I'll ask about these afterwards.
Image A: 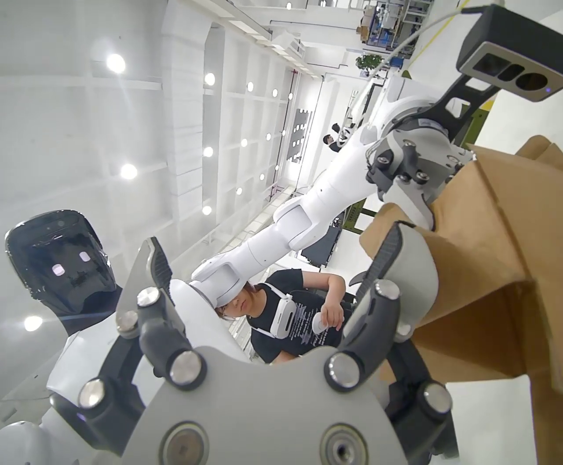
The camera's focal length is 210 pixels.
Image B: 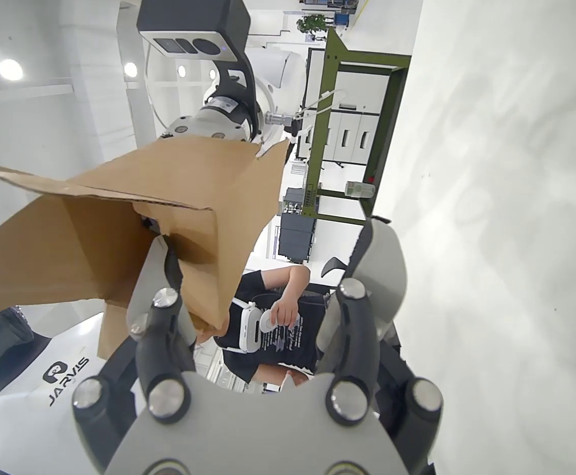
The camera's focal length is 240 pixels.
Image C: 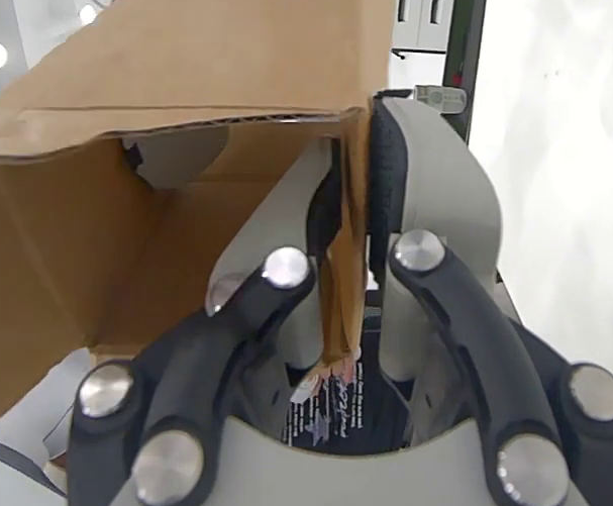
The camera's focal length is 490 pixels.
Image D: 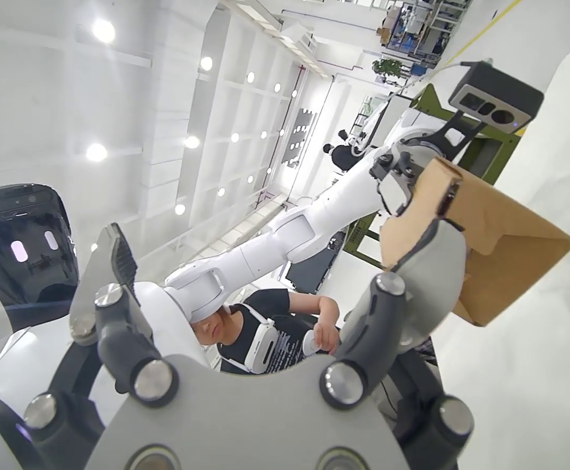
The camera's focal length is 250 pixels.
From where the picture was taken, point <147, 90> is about 3.4 m away.
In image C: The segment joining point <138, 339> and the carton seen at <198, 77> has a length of 0.1 m.
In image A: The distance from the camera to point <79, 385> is 0.3 m.
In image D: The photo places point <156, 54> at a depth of 3.3 m.
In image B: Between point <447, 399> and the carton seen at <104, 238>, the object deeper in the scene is point <447, 399>.
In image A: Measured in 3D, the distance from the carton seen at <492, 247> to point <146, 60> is 4.9 m.
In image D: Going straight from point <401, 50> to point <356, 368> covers 6.3 m.
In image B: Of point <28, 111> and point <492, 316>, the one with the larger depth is point <28, 111>.
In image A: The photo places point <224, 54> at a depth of 4.2 m.
